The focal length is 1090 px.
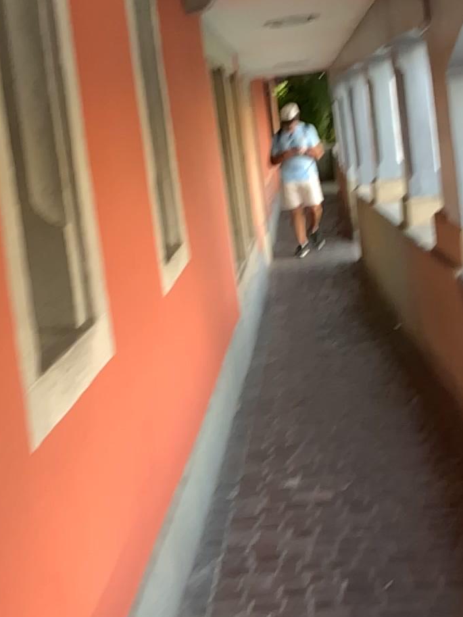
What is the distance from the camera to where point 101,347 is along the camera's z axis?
2.79 metres

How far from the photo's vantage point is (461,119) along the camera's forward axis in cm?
499

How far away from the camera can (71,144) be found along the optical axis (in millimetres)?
2780

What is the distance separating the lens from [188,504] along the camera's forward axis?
12.7ft

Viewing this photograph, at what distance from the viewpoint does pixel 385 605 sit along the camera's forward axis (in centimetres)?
314

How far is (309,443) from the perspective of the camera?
4.81m

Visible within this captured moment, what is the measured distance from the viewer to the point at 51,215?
2.67 metres

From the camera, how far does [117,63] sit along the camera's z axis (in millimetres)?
3335

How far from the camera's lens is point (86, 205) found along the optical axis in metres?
2.79
